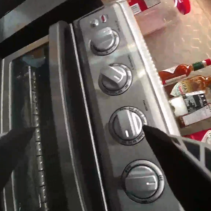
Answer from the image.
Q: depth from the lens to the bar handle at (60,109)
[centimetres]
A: Roughly 22.4 cm
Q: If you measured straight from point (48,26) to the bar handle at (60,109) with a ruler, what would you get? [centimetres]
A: Roughly 24.1 cm
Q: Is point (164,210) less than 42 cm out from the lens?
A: Yes
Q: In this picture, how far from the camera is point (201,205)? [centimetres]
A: Roughly 7.0 cm
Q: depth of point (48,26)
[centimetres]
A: Roughly 36.7 cm
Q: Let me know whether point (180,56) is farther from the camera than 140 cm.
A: No
